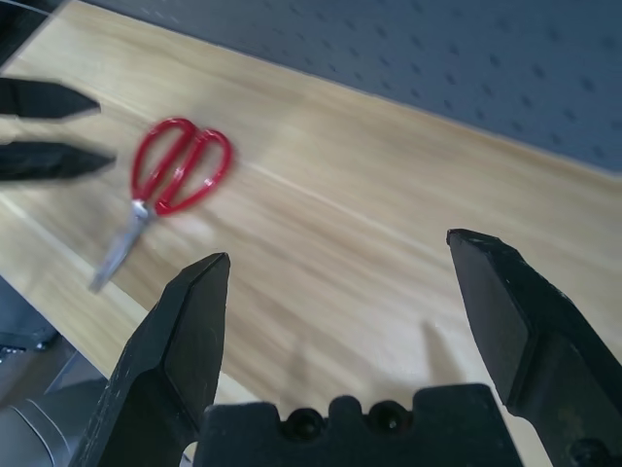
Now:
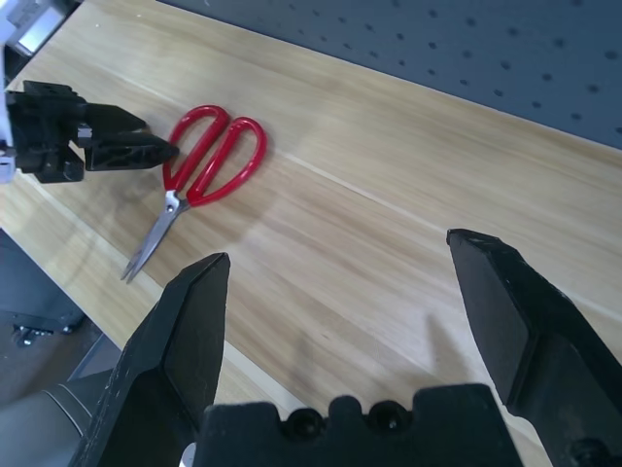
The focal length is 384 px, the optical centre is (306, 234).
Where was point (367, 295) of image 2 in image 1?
[328, 297]
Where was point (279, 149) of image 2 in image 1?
[244, 159]
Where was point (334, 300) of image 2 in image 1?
[296, 303]
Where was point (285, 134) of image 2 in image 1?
[250, 145]
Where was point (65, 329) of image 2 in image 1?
[39, 346]
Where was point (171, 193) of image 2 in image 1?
[139, 203]
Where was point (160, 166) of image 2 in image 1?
[128, 177]
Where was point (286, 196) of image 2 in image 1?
[250, 204]
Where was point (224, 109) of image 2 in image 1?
[191, 121]
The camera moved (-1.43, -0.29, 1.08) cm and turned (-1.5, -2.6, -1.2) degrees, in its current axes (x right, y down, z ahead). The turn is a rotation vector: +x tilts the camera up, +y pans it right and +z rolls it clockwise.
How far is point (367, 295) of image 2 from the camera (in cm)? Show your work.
Match in image 1: (328, 297)
Lens distortion: small
Corrected for the turn = (328, 297) rotated by (1.5, 2.6, 1.2) degrees = (344, 288)
Parallax in x = 344 − 367 = -23 px
Pixels from centre = 344 − 306 = 38 px
Depth = (focal length × move right − pixels from centre × move ahead) ÷ parallax = (384 × (-1.43) − 38 × 1.08) ÷ (-23) = (-549.12 − 41.04) ÷ (-23) = -590.16 ÷ (-23) = 25.7 cm
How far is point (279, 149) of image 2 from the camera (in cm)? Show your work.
Match in image 1: (244, 159)
Lens distortion: small
Corrected for the turn = (244, 159) rotated by (1.5, 2.6, 1.2) degrees = (263, 148)
Parallax in x = 263 − 279 = -16 px
Pixels from centre = 263 − 306 = -43 px
Depth = (focal length × move right − pixels from centre × move ahead) ÷ parallax = (384 × (-1.43) − (-43) × 1.08) ÷ (-16) = (-549.12 − (-46.44)) ÷ (-16) = -502.68 ÷ (-16) = 31.4 cm
